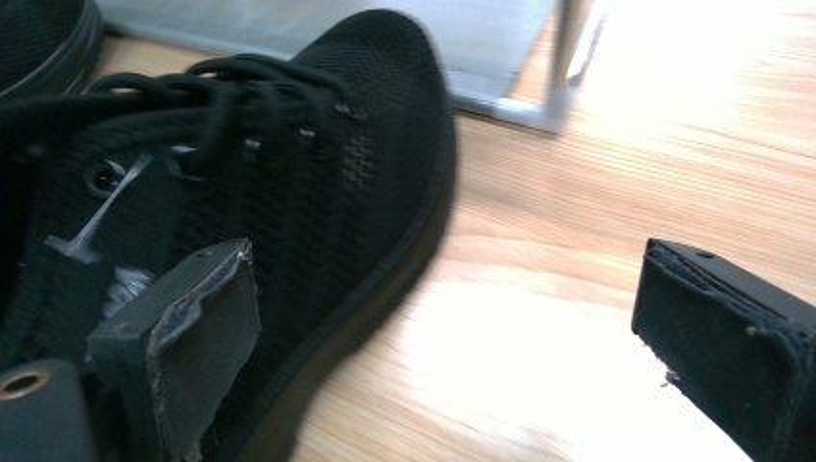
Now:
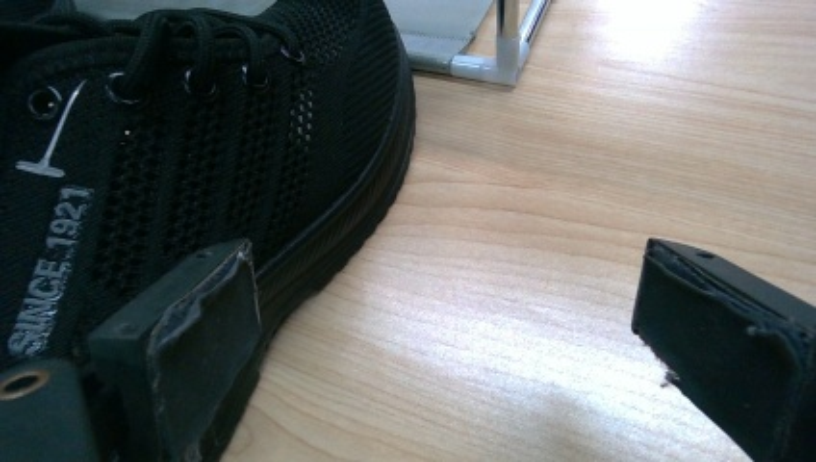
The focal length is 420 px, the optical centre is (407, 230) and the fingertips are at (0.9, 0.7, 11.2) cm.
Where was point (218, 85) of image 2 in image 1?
[286, 155]
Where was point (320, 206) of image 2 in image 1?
[369, 270]
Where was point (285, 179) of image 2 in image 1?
[339, 246]
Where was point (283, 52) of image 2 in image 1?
[338, 109]
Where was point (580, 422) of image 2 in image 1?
out of view
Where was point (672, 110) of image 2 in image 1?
[724, 172]
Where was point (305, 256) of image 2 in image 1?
[351, 321]
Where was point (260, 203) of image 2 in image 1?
[315, 273]
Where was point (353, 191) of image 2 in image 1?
[398, 250]
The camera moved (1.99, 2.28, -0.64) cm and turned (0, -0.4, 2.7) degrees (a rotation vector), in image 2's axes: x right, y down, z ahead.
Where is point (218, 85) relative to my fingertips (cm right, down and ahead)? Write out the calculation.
In image 1: (286, 155)
Lens distortion: small
Corrected for the turn = (286, 155) rotated by (0, 0.4, -2.7) degrees = (286, 161)
Shift in y = 161 - 85 = 76 px
Pixels from centre = 161 - 230 = -69 px
Depth = (focal length × move down - pixels from centre × move ahead) / shift = (420 × 2.28 - (-69) × (-0.64)) / 76 = (957.6 - 44.16) / 76 = 913.44 / 76 = 12.0 cm
Right of the camera = (x - centre x) × depth / focal length = (218 - 407) × 12.0 / 420 = -5.4 cm
Down from the camera = (y - centre y) × depth / focal length = (85 - 230) × 12.0 / 420 = -4.1 cm
From the fingertips = (right, down, depth) - fingertips = (-5.4, -4.1, 12.0) - (0.9, 0.7, 11.2) = (-6.3, -4.8, 0.8) cm
Between the fingers? no
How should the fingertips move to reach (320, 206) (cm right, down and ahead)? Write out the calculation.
In image 1: (369, 270)
Lens distortion: small
Corrected for the turn = (369, 270) rotated by (0, 0.4, -2.7) degrees = (374, 272)
Shift in y = 272 - 206 = 66 px
Pixels from centre = 272 - 230 = 42 px
Depth = (focal length × move down - pixels from centre × move ahead) / shift = (420 × 2.28 - 42 × (-0.64)) / 66 = (957.6 - (-26.88)) / 66 = 984.48 / 66 = 14.9 cm
Right of the camera = (x - centre x) × depth / focal length = (320 - 407) × 14.9 / 420 = -3.1 cm
Down from the camera = (y - centre y) × depth / focal length = (206 - 230) × 14.9 / 420 = -0.9 cm
From the fingertips = (right, down, depth) - fingertips = (-3.1, -0.9, 14.9) - (0.9, 0.7, 11.2) = (-4.0, -1.6, 3.7) cm
Between the fingers? no
